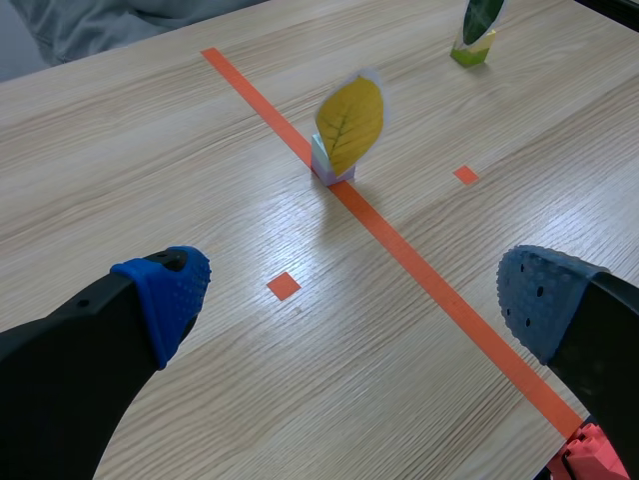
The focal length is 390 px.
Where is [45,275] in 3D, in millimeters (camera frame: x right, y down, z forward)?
(-222, 22, 311)

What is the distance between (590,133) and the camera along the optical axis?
43.2 cm

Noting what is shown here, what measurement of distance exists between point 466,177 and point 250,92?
25.2 cm

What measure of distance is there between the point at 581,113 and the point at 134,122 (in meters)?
0.497

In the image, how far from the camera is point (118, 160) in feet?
1.236

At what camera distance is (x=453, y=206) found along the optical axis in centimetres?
36.8

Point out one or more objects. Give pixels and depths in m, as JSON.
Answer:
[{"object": "yellow leaf", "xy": [349, 122], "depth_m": 0.313}, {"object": "green leaf", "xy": [479, 18], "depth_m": 0.449}]

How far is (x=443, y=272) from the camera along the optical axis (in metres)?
0.332

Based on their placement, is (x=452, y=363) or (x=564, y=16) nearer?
(x=452, y=363)

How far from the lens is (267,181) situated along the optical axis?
1.222 feet

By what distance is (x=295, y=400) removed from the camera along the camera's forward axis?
0.894ft

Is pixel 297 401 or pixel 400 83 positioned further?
pixel 400 83

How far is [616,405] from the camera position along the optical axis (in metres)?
0.078

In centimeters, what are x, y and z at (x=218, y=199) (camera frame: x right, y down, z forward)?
(-9.6, -4.4, 35.8)

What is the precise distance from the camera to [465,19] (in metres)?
0.469

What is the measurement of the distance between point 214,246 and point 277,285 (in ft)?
0.215

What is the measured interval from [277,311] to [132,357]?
0.222 meters

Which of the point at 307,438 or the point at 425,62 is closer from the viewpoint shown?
the point at 307,438
